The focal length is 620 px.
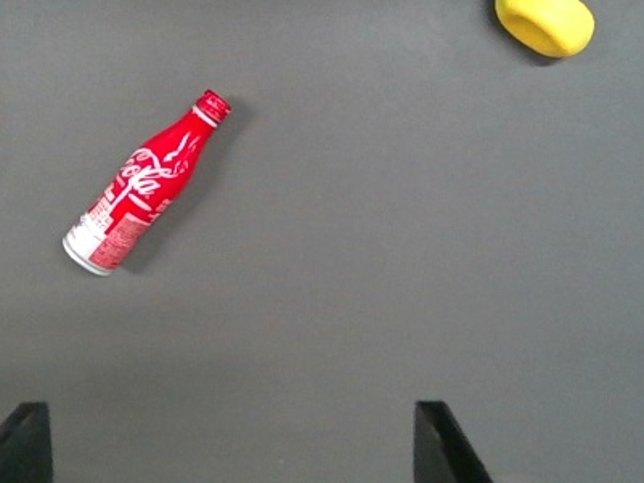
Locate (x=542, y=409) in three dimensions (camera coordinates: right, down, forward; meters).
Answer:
(0.207, 0.159, 0.618)

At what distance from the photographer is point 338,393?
60.4 centimetres

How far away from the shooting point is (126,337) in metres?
0.577

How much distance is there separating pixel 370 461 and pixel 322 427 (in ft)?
0.190

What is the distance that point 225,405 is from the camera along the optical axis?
598 millimetres

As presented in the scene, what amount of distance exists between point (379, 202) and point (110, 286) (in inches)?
10.29

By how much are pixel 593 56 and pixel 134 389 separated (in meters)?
0.519

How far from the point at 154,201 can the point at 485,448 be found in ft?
1.292

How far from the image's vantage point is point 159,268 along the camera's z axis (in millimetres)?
566

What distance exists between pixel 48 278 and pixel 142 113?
0.178m

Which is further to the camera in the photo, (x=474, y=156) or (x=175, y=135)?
(x=474, y=156)

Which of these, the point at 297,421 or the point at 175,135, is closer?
the point at 175,135

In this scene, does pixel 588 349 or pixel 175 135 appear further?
pixel 588 349

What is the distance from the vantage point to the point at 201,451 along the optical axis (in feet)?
1.985

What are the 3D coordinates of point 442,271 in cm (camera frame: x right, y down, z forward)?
(10.9, 2.7, 58.6)

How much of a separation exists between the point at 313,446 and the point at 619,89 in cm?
43.3

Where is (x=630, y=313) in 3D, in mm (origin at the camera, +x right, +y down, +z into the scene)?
(285, 66, 605)

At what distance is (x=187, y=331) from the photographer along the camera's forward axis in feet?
1.907

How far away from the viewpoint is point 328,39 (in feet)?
1.768

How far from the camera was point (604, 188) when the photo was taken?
58.0 centimetres

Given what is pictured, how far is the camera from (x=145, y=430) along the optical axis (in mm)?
597
